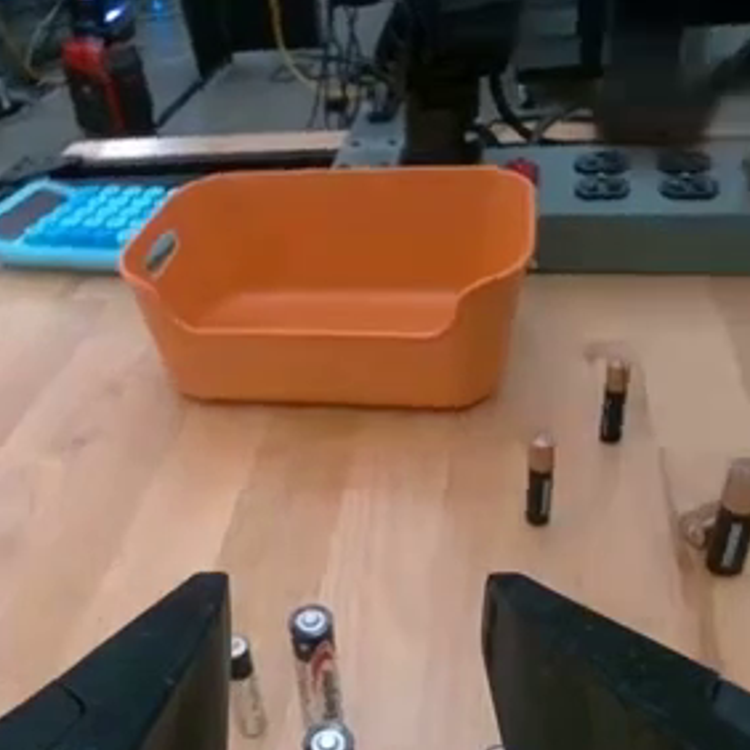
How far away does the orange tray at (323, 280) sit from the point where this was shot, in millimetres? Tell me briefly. The depth at the orange tray at (323, 280) is 536 mm.
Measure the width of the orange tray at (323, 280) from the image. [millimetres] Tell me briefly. The orange tray at (323, 280) has a width of 184 mm.
